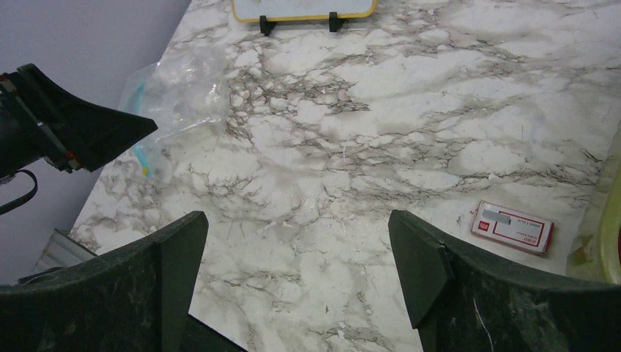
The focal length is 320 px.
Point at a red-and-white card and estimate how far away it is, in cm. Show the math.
Location: (512, 226)
Edges: (508, 243), (517, 211)
Apparent span = sqrt((517 - 508)^2 + (243 - 211)^2) = 33 px
Real span: about 3.7 cm
Distance = focal length * real span / apparent span = 320 * 3.7 / 33 = 35.9 cm
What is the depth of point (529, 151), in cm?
36.7
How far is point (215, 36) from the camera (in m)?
0.69
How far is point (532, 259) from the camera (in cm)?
33.1
